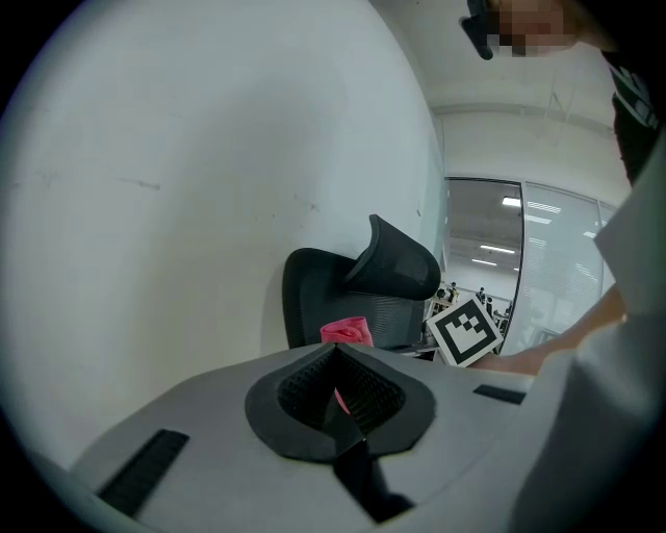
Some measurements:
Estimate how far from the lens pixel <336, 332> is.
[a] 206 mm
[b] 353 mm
[a]
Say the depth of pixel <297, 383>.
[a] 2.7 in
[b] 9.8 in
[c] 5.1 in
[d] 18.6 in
[a]
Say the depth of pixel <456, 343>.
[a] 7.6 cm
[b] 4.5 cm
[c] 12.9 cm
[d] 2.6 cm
[c]
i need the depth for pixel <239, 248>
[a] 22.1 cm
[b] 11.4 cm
[a]
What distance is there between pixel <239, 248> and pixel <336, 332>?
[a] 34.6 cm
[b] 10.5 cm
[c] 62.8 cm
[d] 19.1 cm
[d]
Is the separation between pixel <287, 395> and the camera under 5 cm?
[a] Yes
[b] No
[b]
